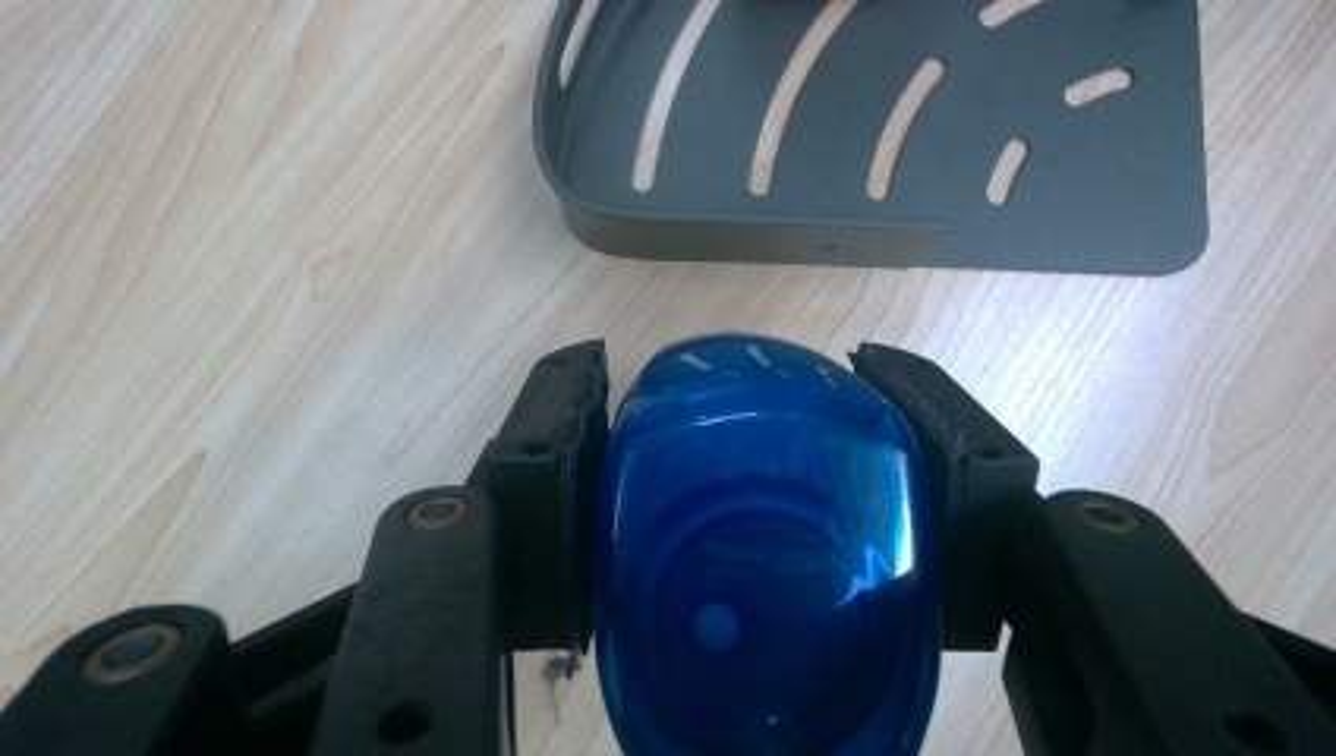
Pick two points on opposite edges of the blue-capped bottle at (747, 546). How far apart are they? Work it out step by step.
Actual size ≈ 3.8 cm
Endpoints: (600, 546), (934, 546)
Apparent size = 934 - 600 = 334 px
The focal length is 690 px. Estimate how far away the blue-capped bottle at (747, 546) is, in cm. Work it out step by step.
Distance from the camera = focal length × actual size / apparent size = 690 × 3.8 / 334 = 7.9 cm
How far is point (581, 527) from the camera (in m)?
0.084
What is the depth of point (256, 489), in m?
0.230
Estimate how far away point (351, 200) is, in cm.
24.0
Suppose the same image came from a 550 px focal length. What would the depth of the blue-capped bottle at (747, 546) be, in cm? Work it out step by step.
Distance from the camera = focal length × actual size / apparent size = 550 × 3.8 / 334 = 6.3 cm
